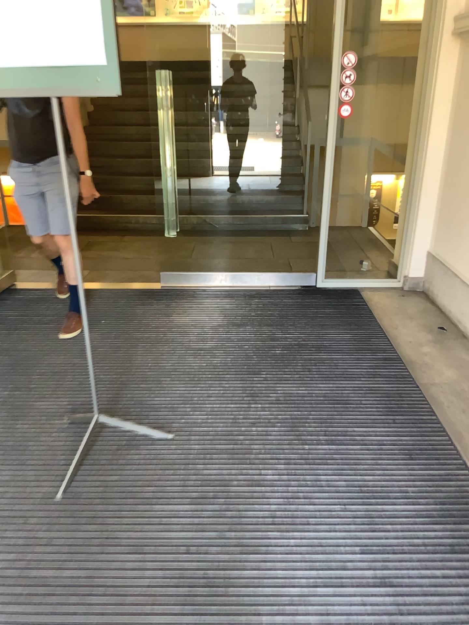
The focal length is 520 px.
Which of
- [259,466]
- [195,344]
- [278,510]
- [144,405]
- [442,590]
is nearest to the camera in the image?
[442,590]

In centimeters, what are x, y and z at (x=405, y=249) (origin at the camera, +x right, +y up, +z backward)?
(129, 43, -393)

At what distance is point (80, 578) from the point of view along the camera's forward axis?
1654 mm

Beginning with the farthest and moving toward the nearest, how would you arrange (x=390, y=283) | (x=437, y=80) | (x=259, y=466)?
1. (x=390, y=283)
2. (x=437, y=80)
3. (x=259, y=466)

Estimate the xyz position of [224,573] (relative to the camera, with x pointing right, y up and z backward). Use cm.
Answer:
(-3, -86, -167)

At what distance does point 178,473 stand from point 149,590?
53 cm

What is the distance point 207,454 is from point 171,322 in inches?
55.6

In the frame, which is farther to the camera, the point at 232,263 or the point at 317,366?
the point at 232,263

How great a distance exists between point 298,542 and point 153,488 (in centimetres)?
59

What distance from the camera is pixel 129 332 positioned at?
334 cm

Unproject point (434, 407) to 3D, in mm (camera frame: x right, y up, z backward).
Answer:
(971, -493, -2516)

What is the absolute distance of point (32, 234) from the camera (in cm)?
338

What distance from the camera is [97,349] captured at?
10.2ft

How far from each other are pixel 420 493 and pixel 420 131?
264 centimetres

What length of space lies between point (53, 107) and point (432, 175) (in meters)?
2.57

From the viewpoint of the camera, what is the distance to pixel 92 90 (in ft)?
5.48

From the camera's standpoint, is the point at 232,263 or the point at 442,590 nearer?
the point at 442,590

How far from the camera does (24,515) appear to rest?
1901mm

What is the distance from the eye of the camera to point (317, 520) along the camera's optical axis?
187 cm

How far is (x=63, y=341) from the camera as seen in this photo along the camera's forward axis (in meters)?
3.20

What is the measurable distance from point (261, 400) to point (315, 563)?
0.98m

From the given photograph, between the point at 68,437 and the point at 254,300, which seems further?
the point at 254,300

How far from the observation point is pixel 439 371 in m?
2.83
